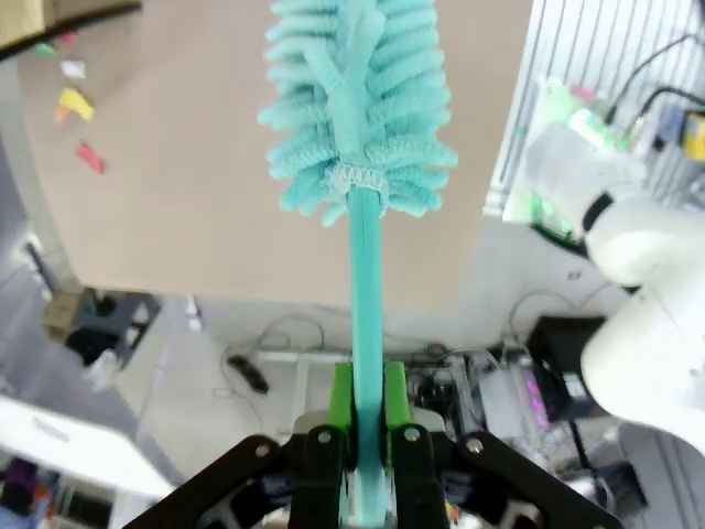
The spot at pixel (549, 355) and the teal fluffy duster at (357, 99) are 189.9 cm apart.
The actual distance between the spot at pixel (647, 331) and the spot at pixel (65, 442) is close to 161.1 cm.
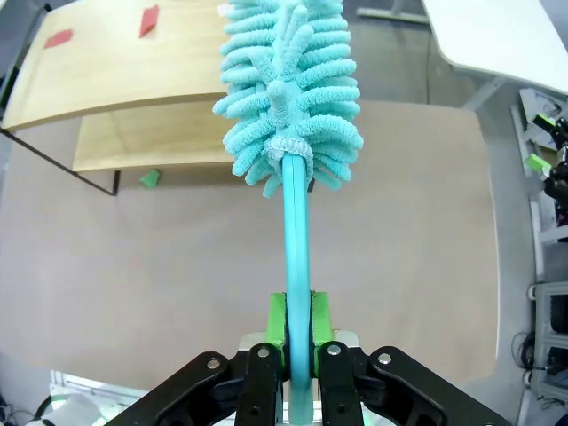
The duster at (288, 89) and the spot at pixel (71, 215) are 67.4 cm apart.
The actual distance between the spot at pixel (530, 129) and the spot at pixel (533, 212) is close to 50.7 cm.
